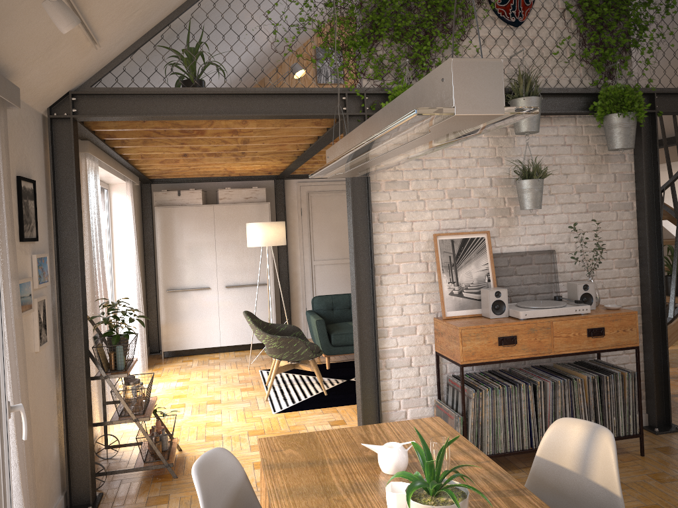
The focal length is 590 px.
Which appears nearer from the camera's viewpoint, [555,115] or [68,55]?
[68,55]

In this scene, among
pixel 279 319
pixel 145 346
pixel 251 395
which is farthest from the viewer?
pixel 279 319

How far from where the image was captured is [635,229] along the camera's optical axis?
4401mm

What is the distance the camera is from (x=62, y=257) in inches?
139

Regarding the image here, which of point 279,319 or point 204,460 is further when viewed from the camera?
point 279,319

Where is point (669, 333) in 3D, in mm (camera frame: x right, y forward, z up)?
(2578, 4581, -818)

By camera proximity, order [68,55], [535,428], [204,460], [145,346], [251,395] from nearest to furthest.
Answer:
[204,460] → [68,55] → [535,428] → [251,395] → [145,346]

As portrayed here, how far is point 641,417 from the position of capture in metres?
3.87

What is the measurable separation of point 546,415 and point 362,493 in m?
2.30

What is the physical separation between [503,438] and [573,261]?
1.41 metres

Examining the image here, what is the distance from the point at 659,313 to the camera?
14.4 feet

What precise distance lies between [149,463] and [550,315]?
2.82 meters

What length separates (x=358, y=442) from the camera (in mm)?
2335

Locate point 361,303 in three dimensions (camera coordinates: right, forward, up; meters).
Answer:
(0.15, 3.91, -0.50)

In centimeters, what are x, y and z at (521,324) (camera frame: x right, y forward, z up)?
(115, 370, -60)

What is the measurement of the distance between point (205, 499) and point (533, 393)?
2.48 m

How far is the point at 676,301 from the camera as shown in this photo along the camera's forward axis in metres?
4.88

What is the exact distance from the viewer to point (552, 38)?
4.27 metres

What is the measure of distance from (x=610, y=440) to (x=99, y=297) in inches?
148

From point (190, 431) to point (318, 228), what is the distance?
4322 millimetres

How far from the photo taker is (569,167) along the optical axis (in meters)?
4.29

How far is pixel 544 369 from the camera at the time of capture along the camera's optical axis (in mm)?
4052

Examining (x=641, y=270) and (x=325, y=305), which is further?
(x=325, y=305)
